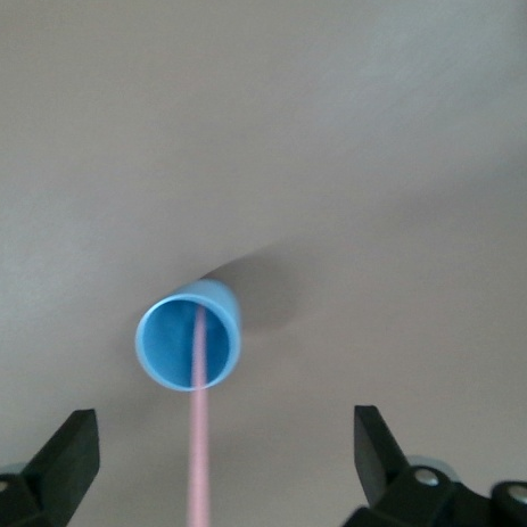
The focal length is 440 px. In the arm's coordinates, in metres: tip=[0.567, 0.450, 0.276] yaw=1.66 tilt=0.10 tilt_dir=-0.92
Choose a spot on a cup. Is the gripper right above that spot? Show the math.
Cup: at (188, 347)
Going straight down, the gripper lands at: (267, 268)
Offset right in the picture: about -0.074 m
Offset up in the picture: about -0.070 m
Picture right, in the arm's axes = (cos(yaw), sin(yaw)) = (cos(1.66), sin(1.66)) = (-0.089, 0.996)
Picture up, in the arm's axes = (-sin(yaw), cos(yaw)) = (-0.996, -0.089)
Move = offset right * picture right + offset up * picture up = -0.074 * (-0.089, 0.996) + (-0.070) * (-0.996, -0.089) = (0.076, -0.067) m
Goal = tip + move = (0.567, 0.450) + (0.076, -0.067) = (0.643, 0.383) m
Distance to move = sqrt(0.076^2 + (-0.067)^2) = 0.101 m
Lined up (within 0.02 m)? 0.101 >= 0.02, so no
